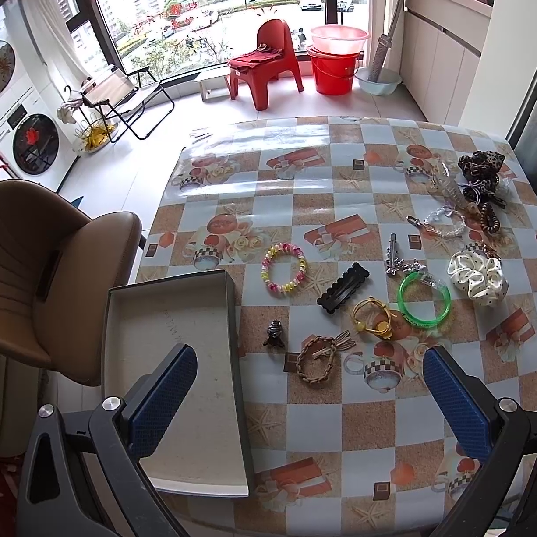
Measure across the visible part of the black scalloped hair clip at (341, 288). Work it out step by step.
Physical size ≈ 7.8 cm
Endpoints: (323, 308), (363, 267)
Size in pixels = √((363 − 323)² + (308 − 267)²) = 57 px
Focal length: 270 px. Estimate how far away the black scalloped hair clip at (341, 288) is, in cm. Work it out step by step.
Distance from the camera = focal length × physical size / size in pixels = 270 × 7.8 / 57 = 36.9 cm
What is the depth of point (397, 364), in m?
0.313
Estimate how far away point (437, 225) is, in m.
0.399
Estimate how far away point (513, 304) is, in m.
0.332
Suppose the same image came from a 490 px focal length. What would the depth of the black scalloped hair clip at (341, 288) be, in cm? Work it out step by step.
Distance from the camera = focal length × physical size / size in pixels = 490 × 7.8 / 57 = 67.1 cm
